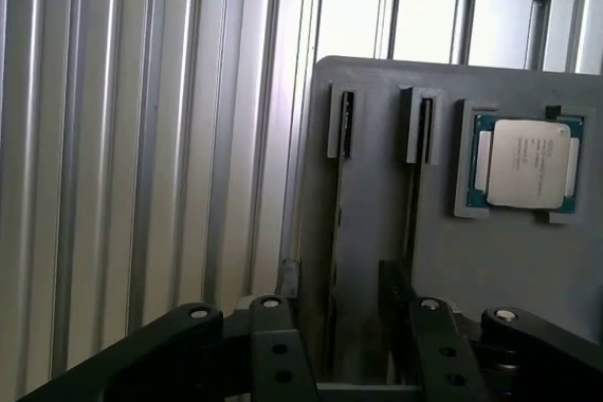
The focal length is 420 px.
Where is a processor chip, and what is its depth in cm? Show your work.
Pixel: (530, 148)
Endpoints: (526, 208), (531, 120)
Apparent size = sqrt((531 - 526)^2 + (208 - 120)^2) = 88 px
True size: about 4.2 cm
Depth = focal length * true size / apparent size = 420 * 4.2 / 88 = 20.0 cm
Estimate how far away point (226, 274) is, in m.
0.222
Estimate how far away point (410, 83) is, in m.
0.211
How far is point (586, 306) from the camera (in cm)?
21.7
